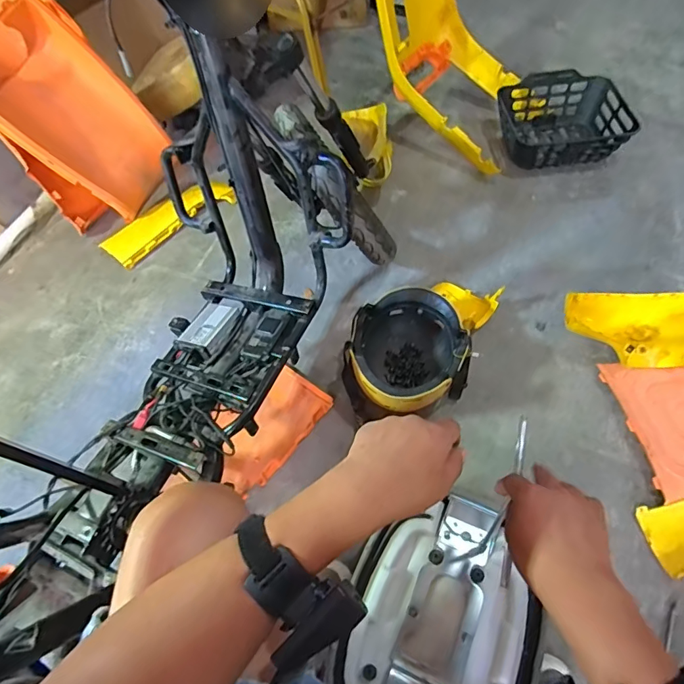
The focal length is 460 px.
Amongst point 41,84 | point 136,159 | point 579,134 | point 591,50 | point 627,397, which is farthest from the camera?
point 591,50

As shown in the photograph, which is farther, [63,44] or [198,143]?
[63,44]

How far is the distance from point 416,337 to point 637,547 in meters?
0.529

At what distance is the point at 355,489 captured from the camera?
336 mm

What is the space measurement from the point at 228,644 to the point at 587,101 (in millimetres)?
1528

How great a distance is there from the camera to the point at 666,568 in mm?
715

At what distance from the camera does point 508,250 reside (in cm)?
109.9

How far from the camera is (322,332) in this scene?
1.036 metres

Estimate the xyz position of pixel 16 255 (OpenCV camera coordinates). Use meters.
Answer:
(-0.842, -0.223, 1.217)

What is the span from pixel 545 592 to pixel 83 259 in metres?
1.251

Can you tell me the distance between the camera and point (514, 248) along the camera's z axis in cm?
109.8

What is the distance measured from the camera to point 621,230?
1112mm

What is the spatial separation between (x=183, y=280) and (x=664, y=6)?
1929 millimetres

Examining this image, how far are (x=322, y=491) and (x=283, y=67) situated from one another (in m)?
0.642

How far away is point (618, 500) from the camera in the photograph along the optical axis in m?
0.776

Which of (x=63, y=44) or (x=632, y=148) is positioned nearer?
(x=63, y=44)

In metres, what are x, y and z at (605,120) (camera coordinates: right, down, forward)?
(0.739, -0.619, 1.264)

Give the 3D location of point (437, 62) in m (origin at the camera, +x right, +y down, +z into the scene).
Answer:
(0.282, -0.815, 1.337)

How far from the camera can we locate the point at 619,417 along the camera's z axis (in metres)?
0.859

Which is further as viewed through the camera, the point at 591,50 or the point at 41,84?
the point at 591,50

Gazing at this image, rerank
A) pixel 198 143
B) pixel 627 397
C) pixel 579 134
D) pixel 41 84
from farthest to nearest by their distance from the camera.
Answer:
pixel 579 134 > pixel 41 84 > pixel 627 397 > pixel 198 143

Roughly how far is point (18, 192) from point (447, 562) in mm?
1341

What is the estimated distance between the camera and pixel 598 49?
148.2cm
